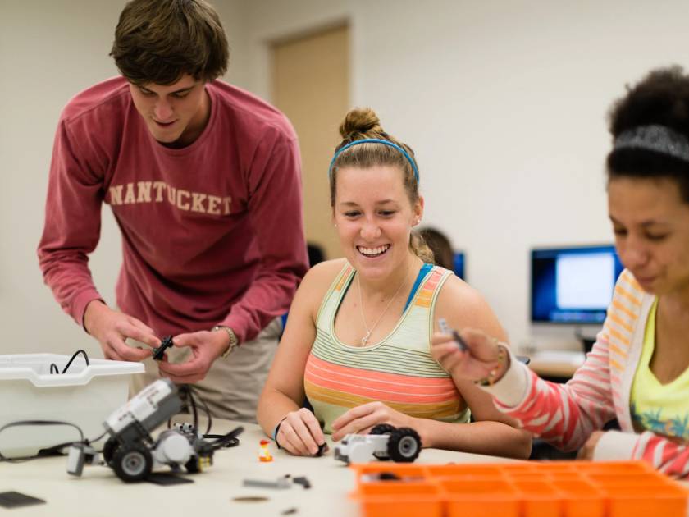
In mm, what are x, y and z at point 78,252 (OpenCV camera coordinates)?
(-746, -17, 2033)

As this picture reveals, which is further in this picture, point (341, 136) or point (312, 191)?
point (312, 191)

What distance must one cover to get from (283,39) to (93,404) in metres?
4.01

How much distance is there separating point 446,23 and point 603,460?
3523mm

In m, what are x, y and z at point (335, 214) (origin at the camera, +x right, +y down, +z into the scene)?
(-0.02, -0.10, 1.70)

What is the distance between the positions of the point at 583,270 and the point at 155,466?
2.71 metres

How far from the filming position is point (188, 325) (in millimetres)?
2055

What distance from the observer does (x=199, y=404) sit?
2029mm

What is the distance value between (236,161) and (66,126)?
458 mm

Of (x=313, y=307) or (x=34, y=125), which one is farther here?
(x=34, y=125)

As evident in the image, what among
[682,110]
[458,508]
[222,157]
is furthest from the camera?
[222,157]

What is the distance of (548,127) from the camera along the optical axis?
378cm

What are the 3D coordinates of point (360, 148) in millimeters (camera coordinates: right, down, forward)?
(37, -255, 1673)

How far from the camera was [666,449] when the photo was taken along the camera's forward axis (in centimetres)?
113

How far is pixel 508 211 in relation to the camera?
3.91m

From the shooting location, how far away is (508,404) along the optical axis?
49.7 inches

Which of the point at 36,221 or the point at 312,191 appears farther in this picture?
the point at 312,191

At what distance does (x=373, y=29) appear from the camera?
4501mm

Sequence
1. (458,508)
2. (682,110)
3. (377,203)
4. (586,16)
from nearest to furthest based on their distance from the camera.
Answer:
(458,508) < (682,110) < (377,203) < (586,16)

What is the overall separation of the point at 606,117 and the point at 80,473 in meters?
1.06

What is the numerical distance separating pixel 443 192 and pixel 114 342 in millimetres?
2805

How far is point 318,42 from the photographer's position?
15.8 ft

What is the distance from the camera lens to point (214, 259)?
2054 millimetres
